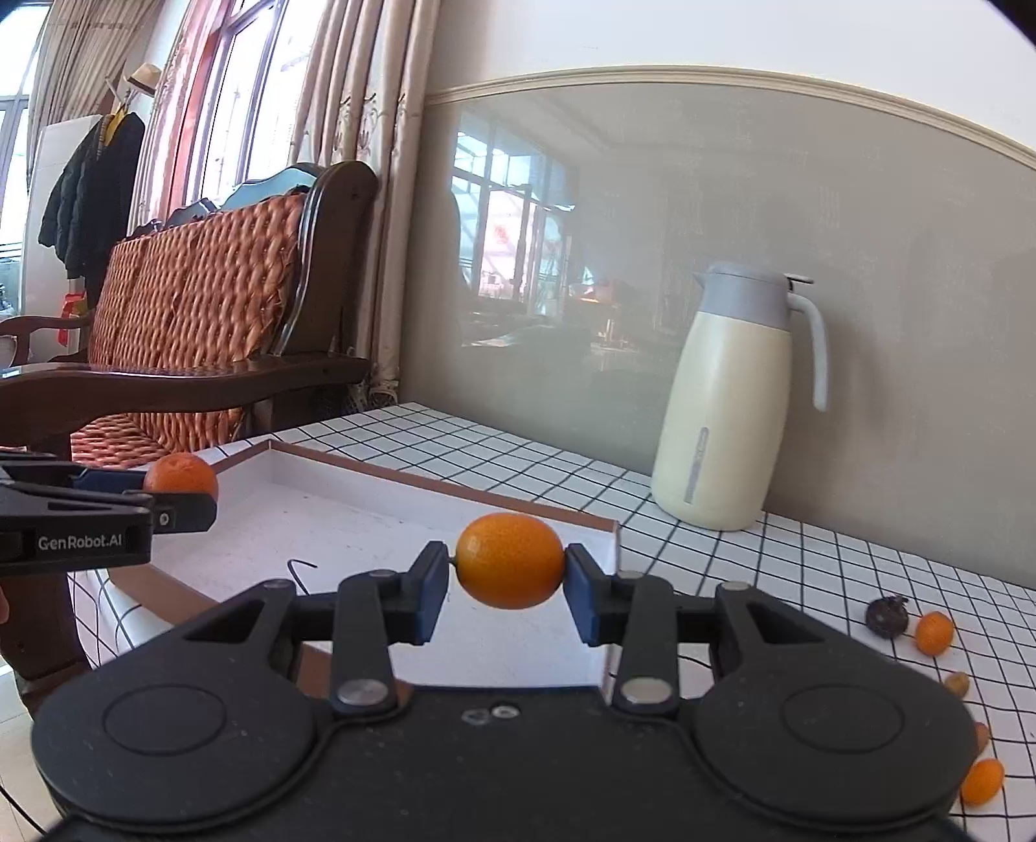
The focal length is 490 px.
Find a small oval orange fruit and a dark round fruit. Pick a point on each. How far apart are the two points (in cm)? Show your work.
Small oval orange fruit: pixel (509, 554), depth ≈ 13.2 cm
Dark round fruit: pixel (886, 618), depth ≈ 28.8 cm
Offset in the image plane ≈ 33.7 cm
Depth offset = 28.8 − 13.2 = 15.6 cm
Distance = √(offset in the image plane² + depth offset²) = √(33.7² + 15.6²) = 37.1 cm
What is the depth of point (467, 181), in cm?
71.7
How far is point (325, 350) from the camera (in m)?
0.769
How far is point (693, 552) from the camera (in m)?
0.429
